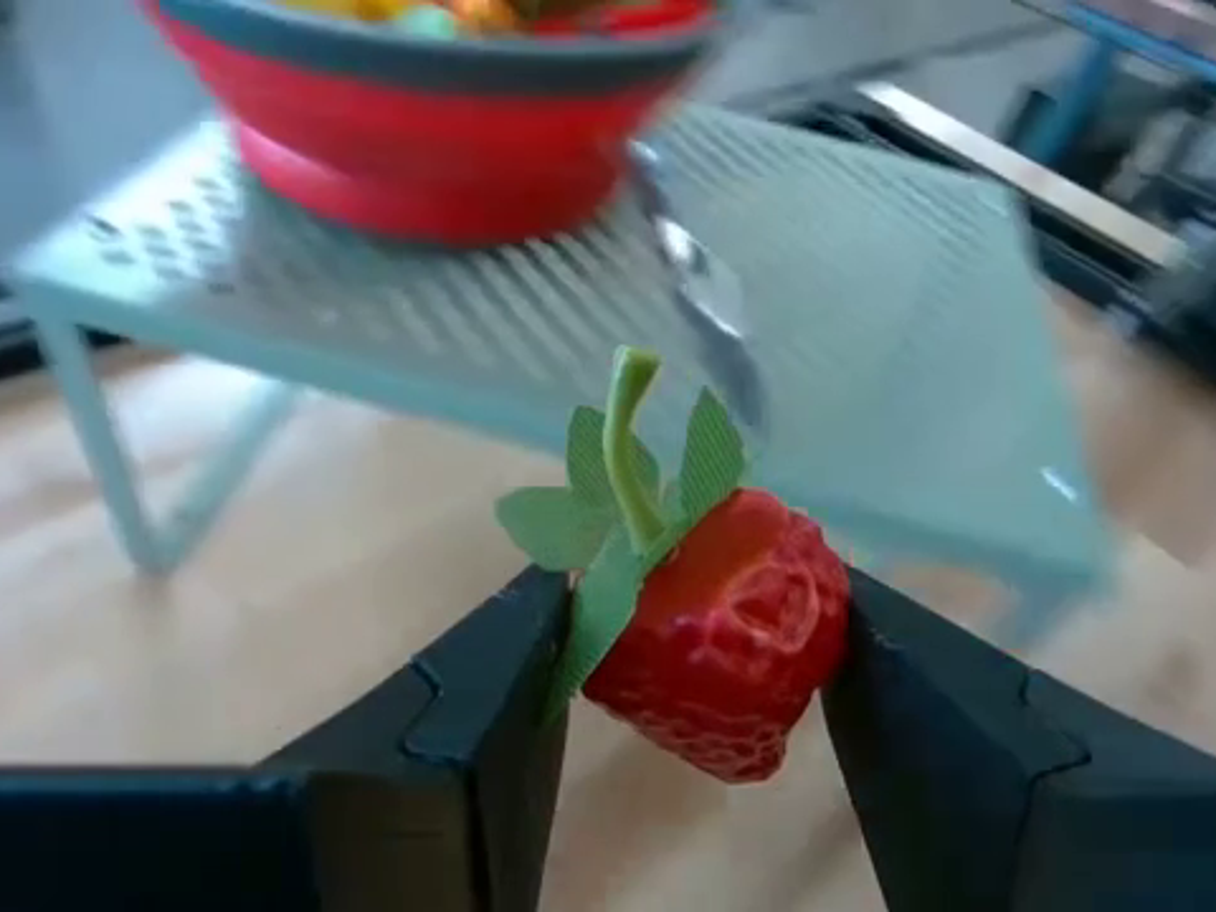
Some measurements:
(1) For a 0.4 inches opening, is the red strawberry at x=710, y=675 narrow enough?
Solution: No
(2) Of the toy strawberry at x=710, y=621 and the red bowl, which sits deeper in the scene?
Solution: red bowl
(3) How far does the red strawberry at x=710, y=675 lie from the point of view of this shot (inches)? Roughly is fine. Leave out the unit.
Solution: 3
